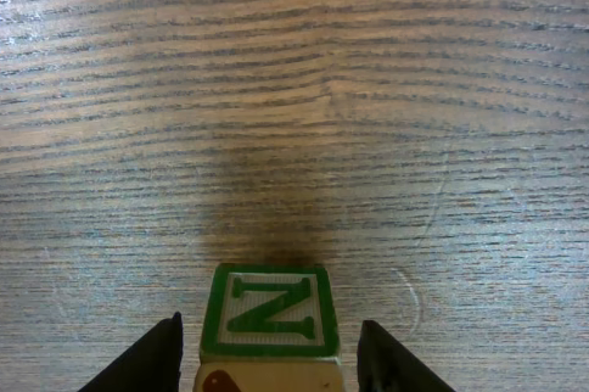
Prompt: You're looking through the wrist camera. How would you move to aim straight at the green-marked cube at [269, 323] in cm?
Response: 0.0 cm to the right, then 1.2 cm up

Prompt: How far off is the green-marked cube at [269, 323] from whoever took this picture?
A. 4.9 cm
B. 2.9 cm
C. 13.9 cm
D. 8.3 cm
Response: D

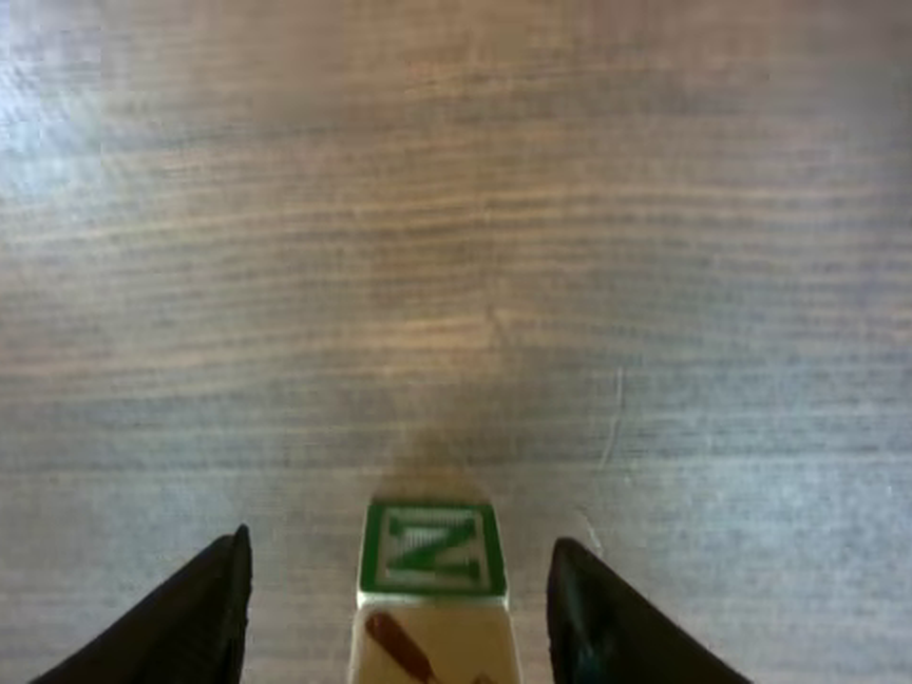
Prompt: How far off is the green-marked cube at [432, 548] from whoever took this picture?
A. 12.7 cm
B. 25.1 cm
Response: A

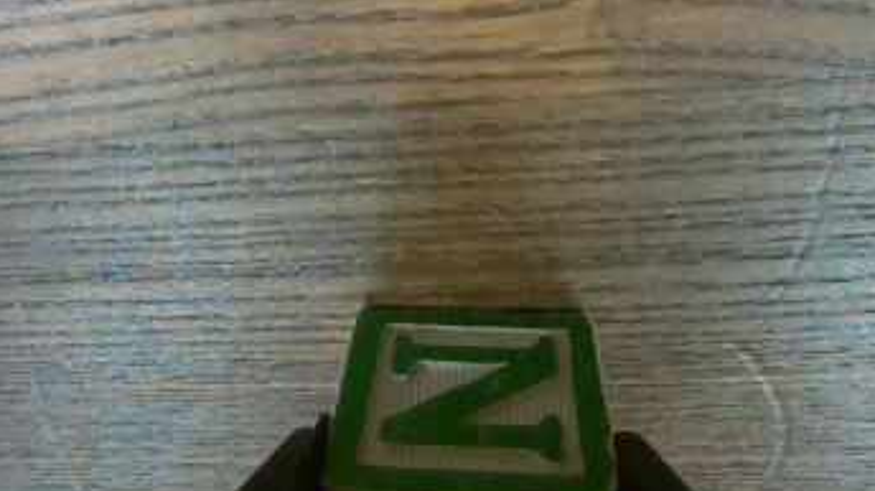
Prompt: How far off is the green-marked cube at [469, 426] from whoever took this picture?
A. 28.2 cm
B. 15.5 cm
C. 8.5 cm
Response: C

